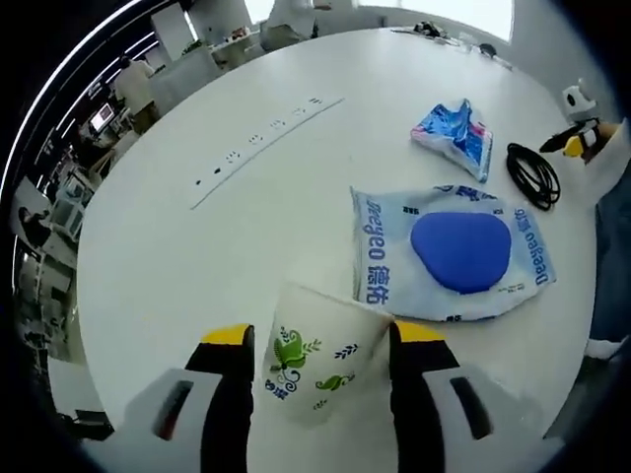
1. So how far away from us is the paper cup seen at <314, 367> in this picture? Answer in cm. Digits only.
9.0
2. I need the actual distance from the spot at <344, 227> to the paper cup seen at <314, 367>, not the on-screen one. Answer in cm. Digits only.
12.7
3. What's the range from the camera to the spot at <258, 131>? Answer in cm. Digits only.
28.7
4. depth of the spot at <331, 356>
Answer in cm. Digits only.
9.2
5. Estimate the distance from the camera to the spot at <482, 284>. Answer in cm. Digits only.
13.3
